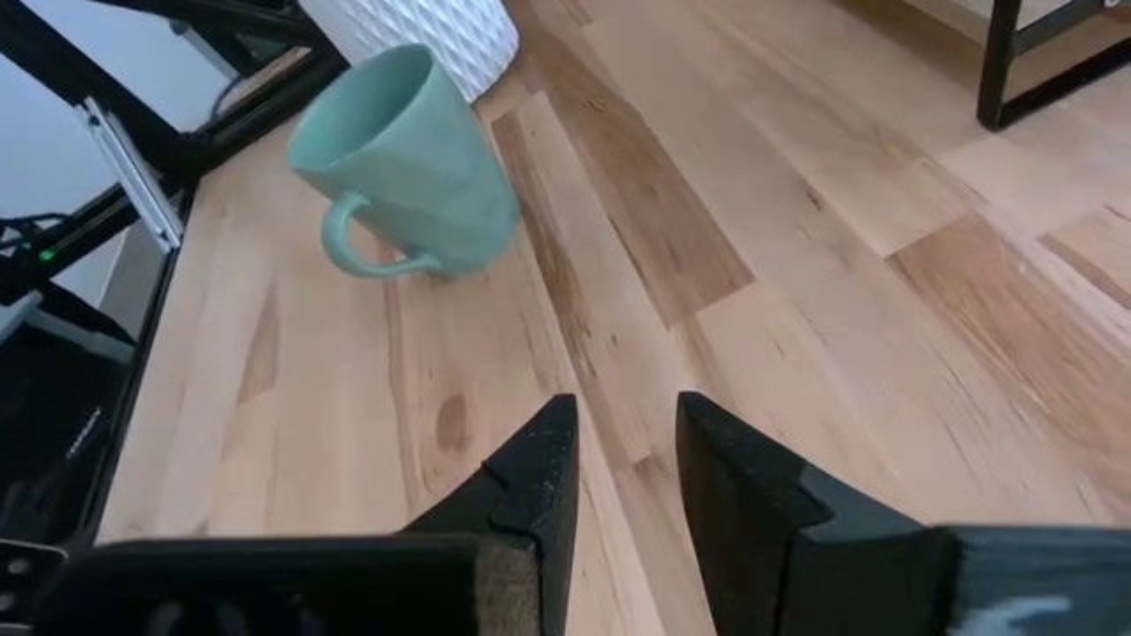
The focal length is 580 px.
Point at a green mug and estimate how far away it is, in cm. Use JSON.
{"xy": [391, 151], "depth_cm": 25.4}
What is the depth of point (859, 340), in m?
0.211
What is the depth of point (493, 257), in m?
0.324
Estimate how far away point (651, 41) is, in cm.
37.6
